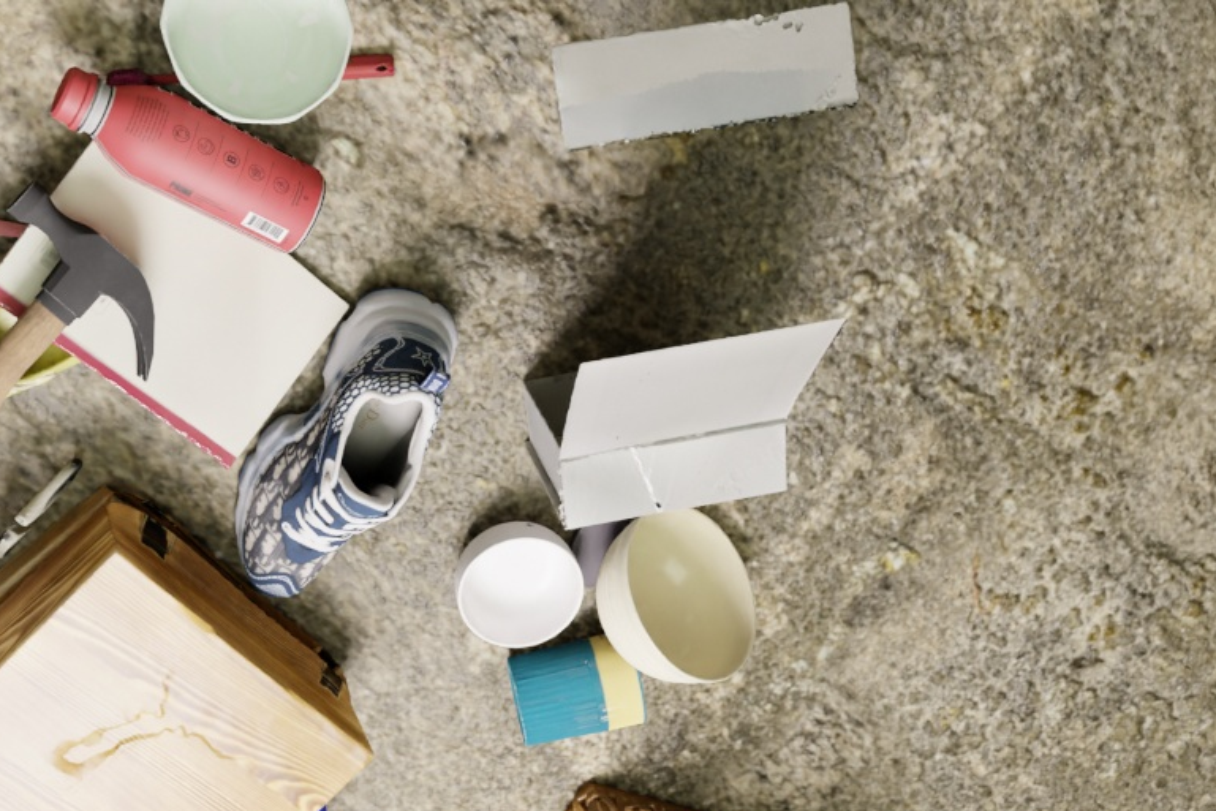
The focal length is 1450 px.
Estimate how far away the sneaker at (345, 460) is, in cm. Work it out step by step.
Opposite edges: (448, 311), (253, 585)
Physical size across the line of sight ≈ 24.7 cm
Apparent size = √((448 - 253)² + (585 - 311)²) = 336 px
Depth = focal length × physical size / apparent size = 1450 × 24.7 / 336 = 106.6 cm
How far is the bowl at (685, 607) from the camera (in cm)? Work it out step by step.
Opposite edges: (683, 509), (683, 683)
Physical size across the line of sight ≈ 14.3 cm
Apparent size = 683 - 509 = 174 px
Depth = focal length × physical size / apparent size = 1450 × 14.3 / 174 = 119.2 cm
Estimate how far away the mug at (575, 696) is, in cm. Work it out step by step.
Opposite edges: (514, 702), (640, 676)
Physical size across the line of sight ≈ 11.1 cm
Apparent size = √((640 - 514)² + (702 - 676)²) = 129 px
Depth = focal length × physical size / apparent size = 1450 × 11.1 / 129 = 124.8 cm
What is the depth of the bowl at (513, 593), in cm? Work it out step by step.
Opposite edges: (455, 589), (586, 589)
Physical size across the line of sight ≈ 10.8 cm
Apparent size = 586 - 455 = 131 px
Depth = focal length × physical size / apparent size = 1450 × 10.8 / 131 = 119.5 cm
